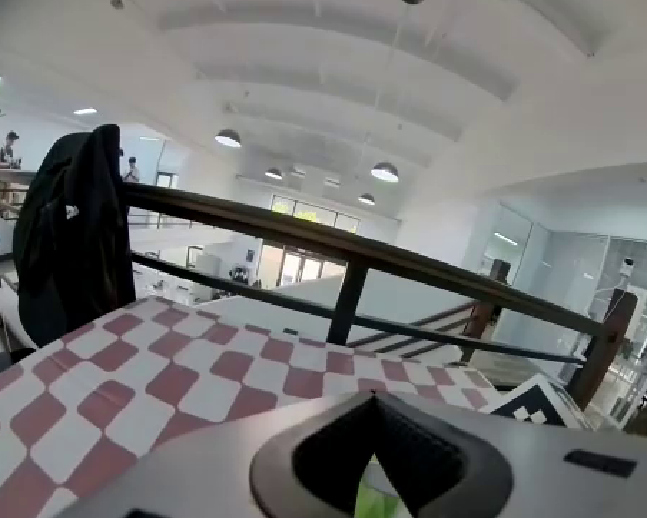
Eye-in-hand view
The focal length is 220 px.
The distance from the camera to pixel (234, 441) is 0.05m.
Weighing pixel (467, 115) against pixel (410, 160) for camera distance, the nearer is pixel (467, 115).
The real-world distance between pixel (467, 115) and pixel (410, 160) is approximately 2.01m.
